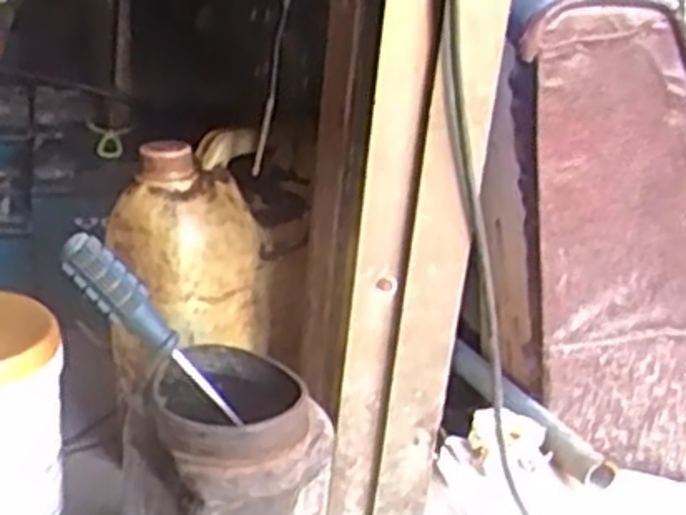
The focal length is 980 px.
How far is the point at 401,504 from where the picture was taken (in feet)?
2.453

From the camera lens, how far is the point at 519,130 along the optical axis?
2.925 feet

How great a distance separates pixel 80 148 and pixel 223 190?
1.150 feet

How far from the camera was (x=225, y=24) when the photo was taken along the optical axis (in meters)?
1.067

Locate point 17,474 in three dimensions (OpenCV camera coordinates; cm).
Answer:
(-22.5, 15.0, 69.1)

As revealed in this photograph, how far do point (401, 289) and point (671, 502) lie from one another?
1.455 ft

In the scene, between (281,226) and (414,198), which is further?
(281,226)

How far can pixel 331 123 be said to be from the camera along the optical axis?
672 millimetres

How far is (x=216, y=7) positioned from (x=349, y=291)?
49.1 centimetres

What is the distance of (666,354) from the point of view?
39.57 inches

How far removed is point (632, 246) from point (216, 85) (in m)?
0.503

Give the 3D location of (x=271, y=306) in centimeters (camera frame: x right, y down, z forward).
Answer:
(-5.8, 4.0, 80.2)

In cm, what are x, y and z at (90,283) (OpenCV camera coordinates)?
(-15.8, 1.6, 62.5)

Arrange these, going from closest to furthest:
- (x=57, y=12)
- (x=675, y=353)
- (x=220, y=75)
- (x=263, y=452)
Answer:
(x=263, y=452), (x=675, y=353), (x=220, y=75), (x=57, y=12)

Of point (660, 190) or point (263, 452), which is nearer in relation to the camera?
point (263, 452)

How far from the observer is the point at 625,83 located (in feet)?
2.791

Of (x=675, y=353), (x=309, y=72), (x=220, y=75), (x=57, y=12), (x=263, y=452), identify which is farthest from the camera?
(x=57, y=12)

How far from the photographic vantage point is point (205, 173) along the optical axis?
0.758m

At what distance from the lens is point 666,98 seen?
0.867m

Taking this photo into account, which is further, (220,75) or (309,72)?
(220,75)

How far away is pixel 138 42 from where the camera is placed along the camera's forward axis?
117.7 cm

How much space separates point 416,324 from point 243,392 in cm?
13.0

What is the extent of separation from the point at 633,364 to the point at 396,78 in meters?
0.521
